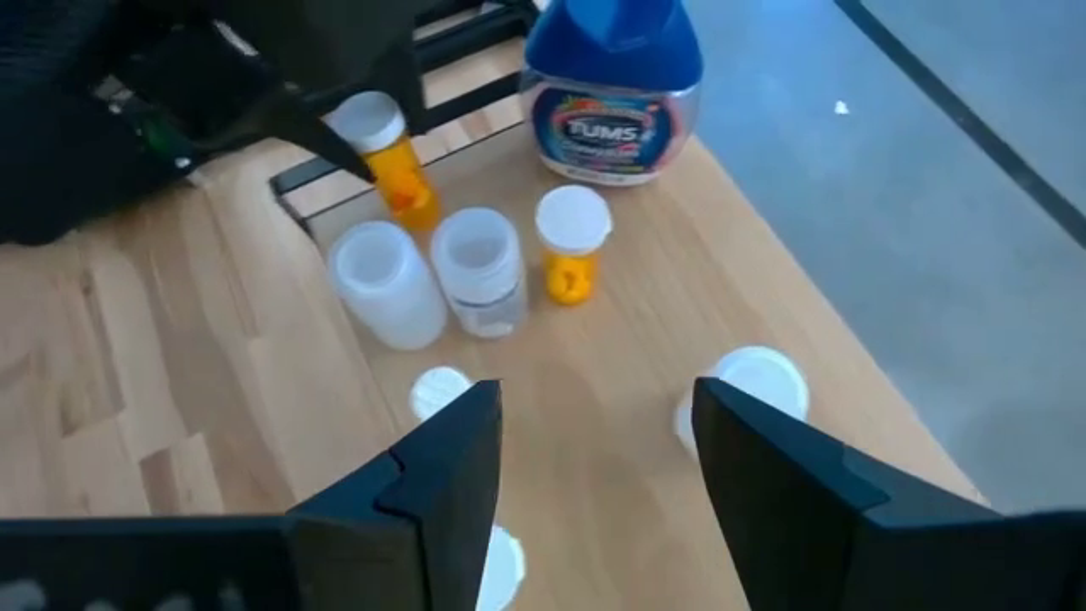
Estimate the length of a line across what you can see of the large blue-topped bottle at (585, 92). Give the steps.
Real size: about 7.1 cm
Edge pixels: (523, 92), (698, 92)
Size in the image = 698 - 523 = 175 px
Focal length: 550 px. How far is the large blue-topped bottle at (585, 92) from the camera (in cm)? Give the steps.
Depth = focal length * real size / size in the image = 550 * 7.1 / 175 = 22.3 cm
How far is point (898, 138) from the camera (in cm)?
151.1
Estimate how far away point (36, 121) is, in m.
0.386
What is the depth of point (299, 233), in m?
0.438
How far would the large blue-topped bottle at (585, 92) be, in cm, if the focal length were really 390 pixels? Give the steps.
Depth = focal length * real size / size in the image = 390 * 7.1 / 175 = 15.8 cm
